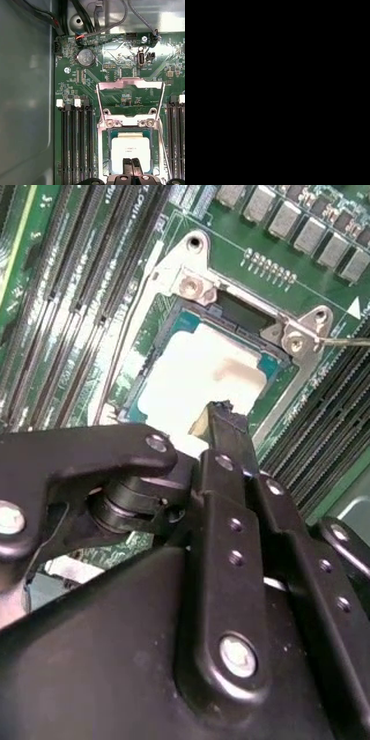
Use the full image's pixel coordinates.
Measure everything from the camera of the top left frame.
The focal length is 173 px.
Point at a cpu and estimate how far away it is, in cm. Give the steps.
Pixel: (130, 148)
Edge pixels: (111, 153), (150, 152)
Apparent size = √((150 - 111)² + (153 - 152)²) = 39 px
Physical size ≈ 4.4 cm
Depth = focal length × physical size / apparent size = 173 × 4.4 / 39 = 19.5 cm
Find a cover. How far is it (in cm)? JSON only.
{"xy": [115, 85], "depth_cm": 15.1}
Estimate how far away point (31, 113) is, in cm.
16.4
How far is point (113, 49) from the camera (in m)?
0.209
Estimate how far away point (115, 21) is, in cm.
22.6
